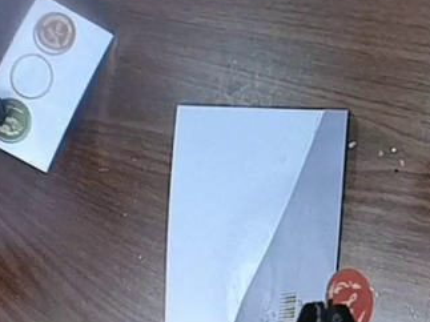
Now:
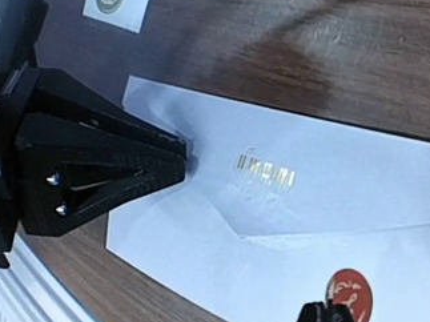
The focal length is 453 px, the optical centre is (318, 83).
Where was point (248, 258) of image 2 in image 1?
out of view
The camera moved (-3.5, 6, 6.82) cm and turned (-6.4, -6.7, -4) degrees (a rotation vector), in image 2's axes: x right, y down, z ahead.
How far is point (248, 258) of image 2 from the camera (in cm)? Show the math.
Match in image 1: out of view, so can't triangulate
Depth ≈ 20.2 cm
